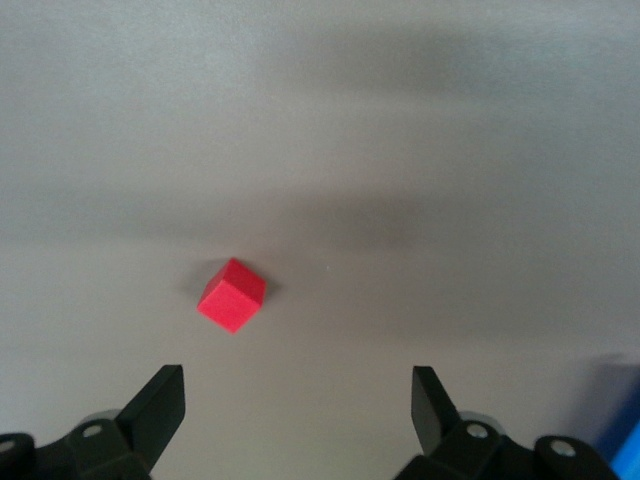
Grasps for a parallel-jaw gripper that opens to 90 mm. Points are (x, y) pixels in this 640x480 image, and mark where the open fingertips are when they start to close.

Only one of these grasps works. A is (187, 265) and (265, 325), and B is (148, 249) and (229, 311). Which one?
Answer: A

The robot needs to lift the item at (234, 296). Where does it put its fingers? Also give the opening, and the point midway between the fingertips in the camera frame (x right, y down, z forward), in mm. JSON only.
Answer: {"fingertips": [[202, 269], [264, 310]], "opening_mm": 59, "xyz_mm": [-70, 37, 307]}

